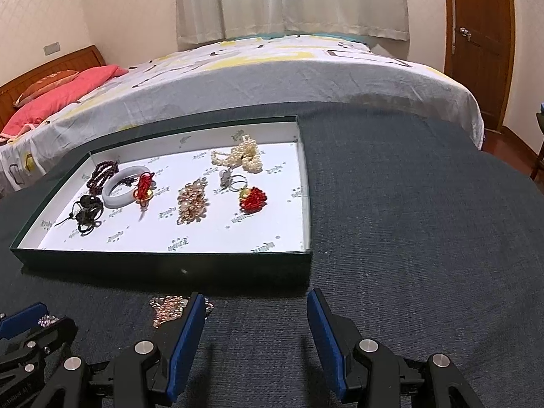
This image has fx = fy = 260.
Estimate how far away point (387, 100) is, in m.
0.413
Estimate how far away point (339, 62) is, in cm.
39.6
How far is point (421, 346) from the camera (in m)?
0.122
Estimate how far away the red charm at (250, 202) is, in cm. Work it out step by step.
True span ≈ 2.4 cm
Endpoints: (243, 211), (262, 191)
Span in pixels = √((262 - 243)² + (211 - 191)²) = 28 px
Distance = focal length × true span / span in pixels = 260 × 2.4 / 28 = 22.3 cm
